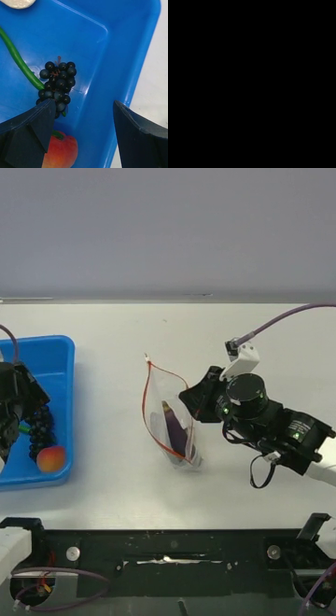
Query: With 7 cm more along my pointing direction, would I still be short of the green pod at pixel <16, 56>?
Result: yes
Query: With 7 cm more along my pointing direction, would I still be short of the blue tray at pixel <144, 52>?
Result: yes
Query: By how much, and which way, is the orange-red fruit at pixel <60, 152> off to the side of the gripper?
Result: 3.9 cm to the left
